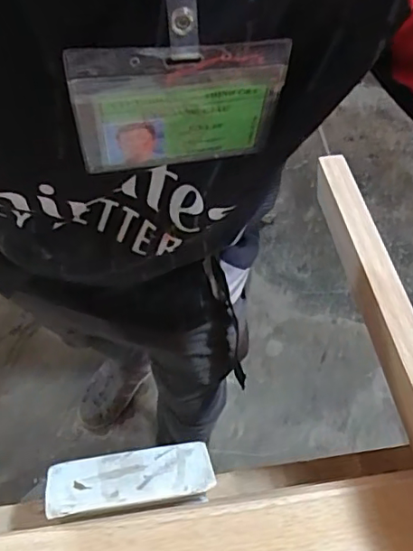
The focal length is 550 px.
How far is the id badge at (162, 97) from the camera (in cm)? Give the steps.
Endpoints: (68, 93), (284, 83)
True size: about 10.8 cm
Size in the image = sqrt((284 - 68)^2 + (93 - 83)^2) = 216 px
Distance = focal length * true size / size in the image = 550 * 10.8 / 216 = 27.5 cm
